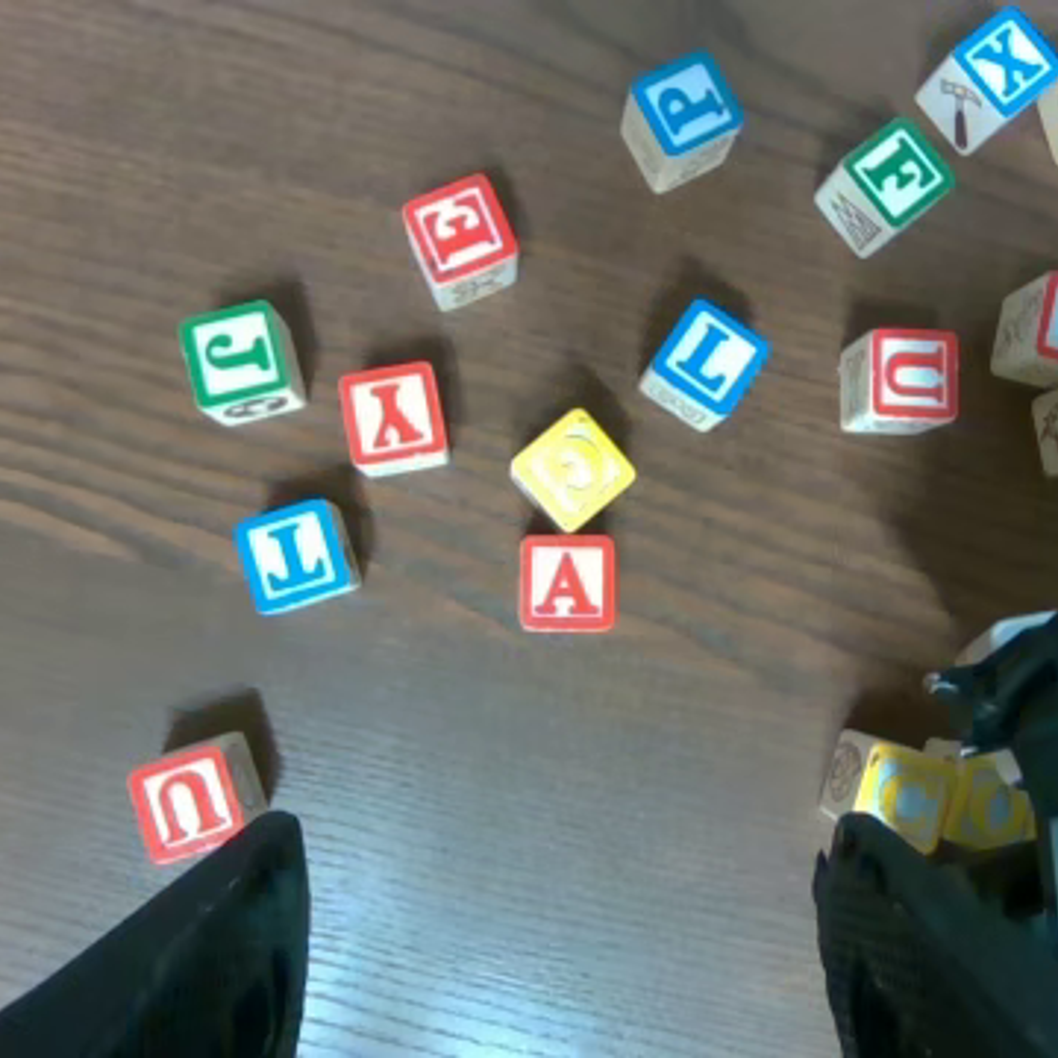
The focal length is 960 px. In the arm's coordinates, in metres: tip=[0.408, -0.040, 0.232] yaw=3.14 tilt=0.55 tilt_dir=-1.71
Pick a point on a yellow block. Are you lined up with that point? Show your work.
Yellow block: pixel (571, 471)
Going straight down, the gripper lands at: (493, 686)
Gap right in the picture: about 0.024 m
Gap up in the picture: about 0.072 m
Picture right, in the arm's axes = (cos(yaw), sin(yaw)) = (cos(3.14), sin(3.14)) = (-1.000, 0.002)
Picture up, in the arm's axes = (-sin(yaw), cos(yaw)) = (-0.002, -1.000)
Move = gap right * picture right + gap up * picture up = 0.024 * (-1.000, 0.002) + 0.072 * (-0.002, -1.000) = (-0.024, -0.072) m
New position = tip + move = (0.408, -0.040) + (-0.024, -0.072) = (0.384, -0.112) m
Length of the move = sqrt((-0.024)^2 + (-0.072)^2) = 0.076 m
Lined up (within 0.02 m)? 0.076 >= 0.02, so no
